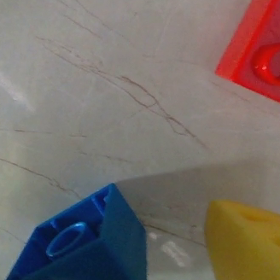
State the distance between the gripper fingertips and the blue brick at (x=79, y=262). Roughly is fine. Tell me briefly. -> The gap is 2 cm.
